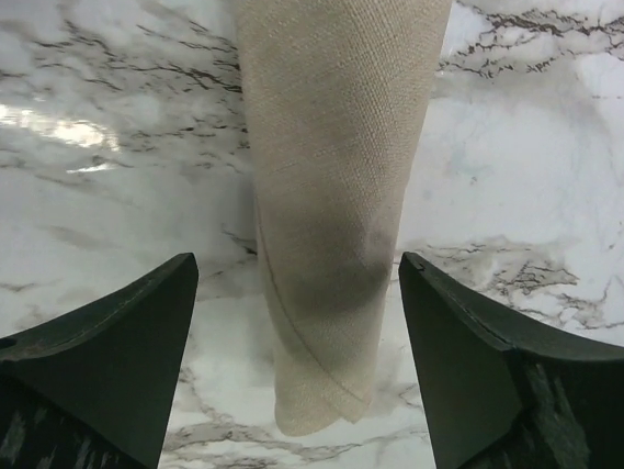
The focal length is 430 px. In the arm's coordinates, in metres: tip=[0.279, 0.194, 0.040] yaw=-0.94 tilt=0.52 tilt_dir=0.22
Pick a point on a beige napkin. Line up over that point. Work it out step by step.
Beige napkin: at (341, 19)
Where the gripper would land: (296, 264)
Gap right in the picture ≈ 0.009 m
Gap up in the picture ≈ 0.077 m
Picture right, in the arm's axes = (cos(yaw), sin(yaw)) = (cos(-0.94), sin(-0.94)) = (0.590, -0.808)
Picture up, in the arm's axes = (-sin(yaw), cos(yaw)) = (0.808, 0.590)
Move = gap right × picture right + gap up × picture up = 0.009 × (0.590, -0.808) + 0.077 × (0.808, 0.590) = (0.068, 0.038) m
Target = tip + move = (0.279, 0.194) + (0.068, 0.038) = (0.347, 0.232) m
Distance to move = √(0.068² + 0.038²) = 0.078 m
Already lined up (within 0.02 m)? 0.078 ≥ 0.02, so no
